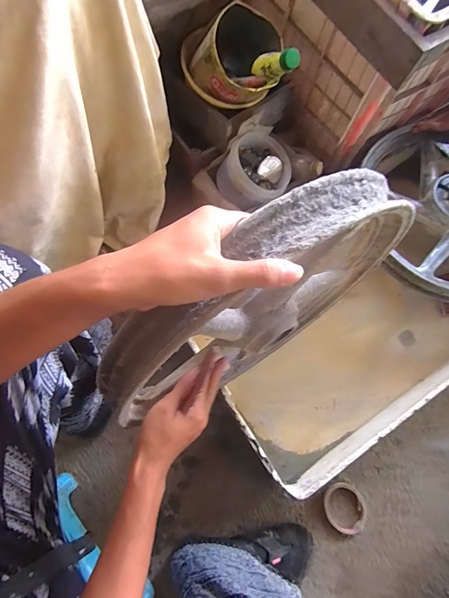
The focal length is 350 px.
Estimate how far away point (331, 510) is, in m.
0.693
